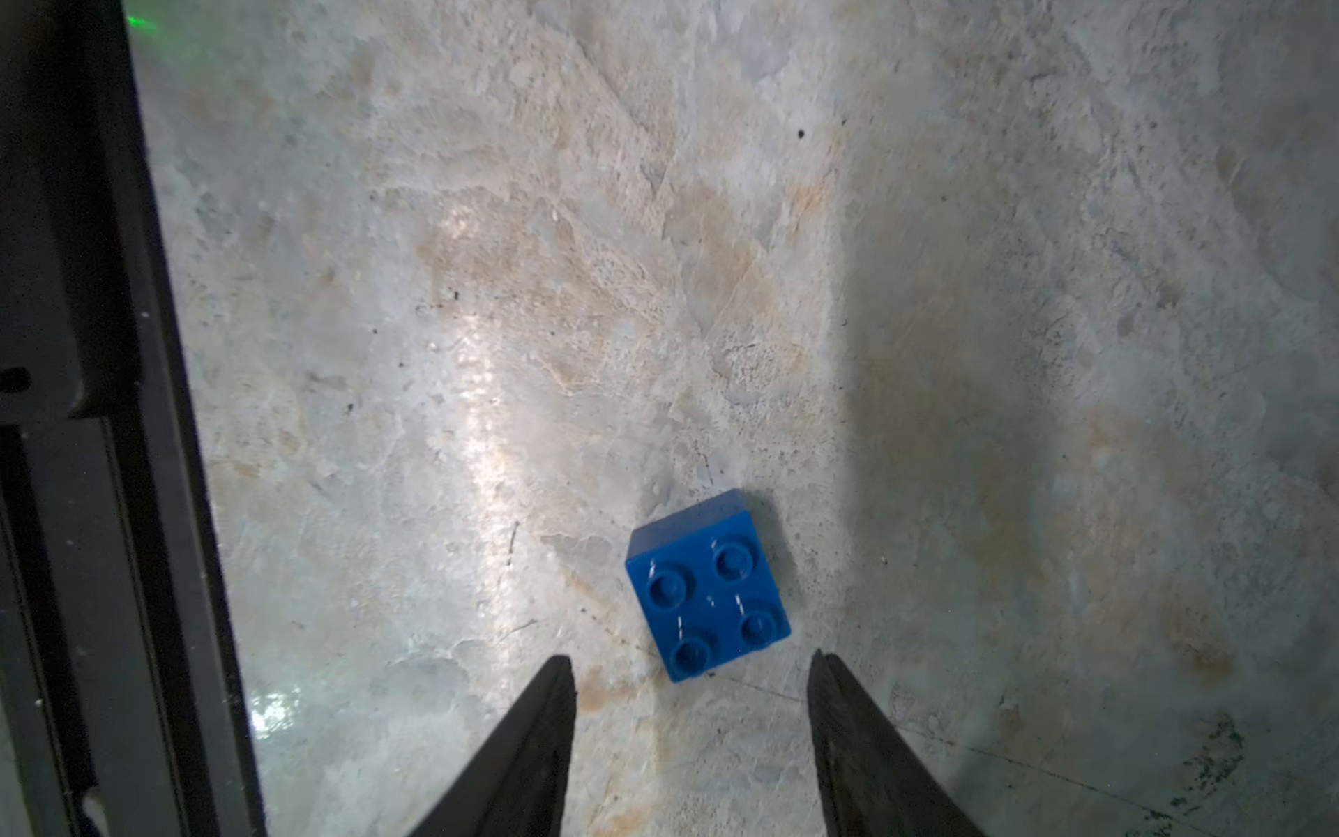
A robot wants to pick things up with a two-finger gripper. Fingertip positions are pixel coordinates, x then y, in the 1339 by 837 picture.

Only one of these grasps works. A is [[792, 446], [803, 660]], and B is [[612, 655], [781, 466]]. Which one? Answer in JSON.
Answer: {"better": "B", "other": "slips"}

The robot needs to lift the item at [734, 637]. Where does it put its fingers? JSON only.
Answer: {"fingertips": [[607, 610], [798, 531]]}

